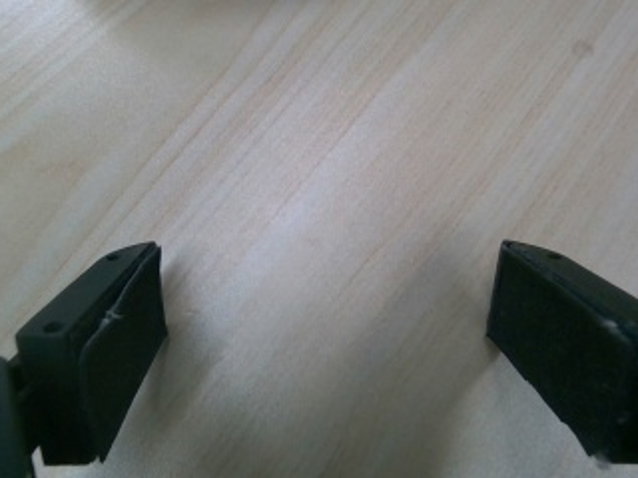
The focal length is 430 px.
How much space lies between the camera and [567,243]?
114mm

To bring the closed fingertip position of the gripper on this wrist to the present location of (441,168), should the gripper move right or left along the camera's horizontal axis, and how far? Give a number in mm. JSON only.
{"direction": "right", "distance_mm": 31}

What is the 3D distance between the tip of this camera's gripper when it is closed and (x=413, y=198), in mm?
29

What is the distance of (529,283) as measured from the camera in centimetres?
8.1

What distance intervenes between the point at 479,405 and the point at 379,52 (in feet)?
0.320

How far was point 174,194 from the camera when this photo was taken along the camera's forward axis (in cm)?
10.9

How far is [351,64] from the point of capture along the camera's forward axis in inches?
4.93

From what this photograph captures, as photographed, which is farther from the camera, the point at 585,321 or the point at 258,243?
the point at 258,243

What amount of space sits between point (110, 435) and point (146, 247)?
0.112ft

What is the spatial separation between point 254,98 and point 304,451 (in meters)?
0.091

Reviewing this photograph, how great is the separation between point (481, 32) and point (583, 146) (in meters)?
0.044

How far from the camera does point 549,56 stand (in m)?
0.131

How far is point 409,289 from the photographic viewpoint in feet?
0.352

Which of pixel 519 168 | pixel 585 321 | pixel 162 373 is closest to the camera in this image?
pixel 585 321

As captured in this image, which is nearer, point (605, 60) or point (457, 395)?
point (457, 395)

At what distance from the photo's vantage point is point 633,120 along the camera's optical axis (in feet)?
0.414

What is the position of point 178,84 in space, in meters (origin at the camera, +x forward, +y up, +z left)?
(0.119, 0.044, 0.040)

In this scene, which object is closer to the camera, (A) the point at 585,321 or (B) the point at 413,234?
(A) the point at 585,321

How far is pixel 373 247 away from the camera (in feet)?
0.359

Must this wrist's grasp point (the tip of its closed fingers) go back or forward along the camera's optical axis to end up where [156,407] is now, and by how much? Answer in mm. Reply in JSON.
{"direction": "back", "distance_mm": 19}

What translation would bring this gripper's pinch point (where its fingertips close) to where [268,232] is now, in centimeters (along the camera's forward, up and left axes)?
(-0.5, 0.8, 1.4)

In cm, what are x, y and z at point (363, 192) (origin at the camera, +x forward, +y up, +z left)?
(11.4, 1.2, -1.1)

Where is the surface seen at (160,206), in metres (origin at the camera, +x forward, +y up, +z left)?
(0.108, 0.008, 0.041)

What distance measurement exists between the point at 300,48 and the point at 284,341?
83mm

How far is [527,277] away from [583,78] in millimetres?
81

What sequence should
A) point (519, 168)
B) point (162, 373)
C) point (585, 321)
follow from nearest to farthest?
point (585, 321), point (162, 373), point (519, 168)

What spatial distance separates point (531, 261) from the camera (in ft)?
0.267
